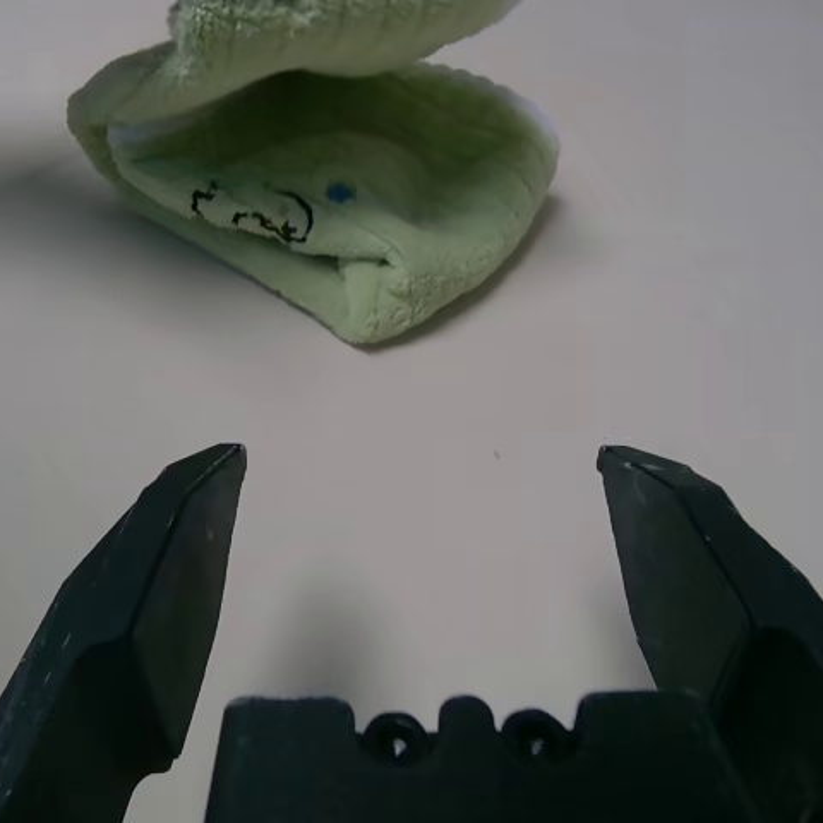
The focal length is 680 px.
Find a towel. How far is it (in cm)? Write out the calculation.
Location: (369, 179)
Edges: (102, 172), (554, 172)
Span in pixels = 554 − 102 = 452 px
Actual span ≈ 18.0 cm
Distance from the camera = focal length × actual span ÷ span in pixels = 680 × 18.0 ÷ 452 = 27.1 cm
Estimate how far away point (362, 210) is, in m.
0.238
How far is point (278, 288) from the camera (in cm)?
24.9
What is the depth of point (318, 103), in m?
0.273
